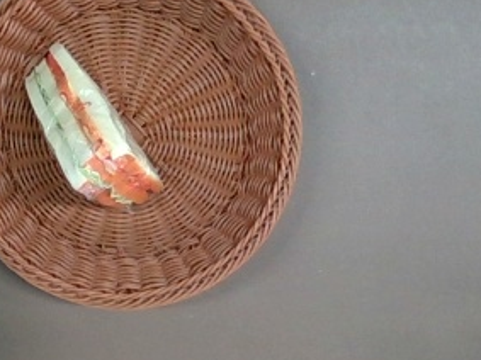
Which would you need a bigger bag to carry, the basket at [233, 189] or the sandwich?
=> the basket
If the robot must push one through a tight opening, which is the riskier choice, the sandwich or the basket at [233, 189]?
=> the basket
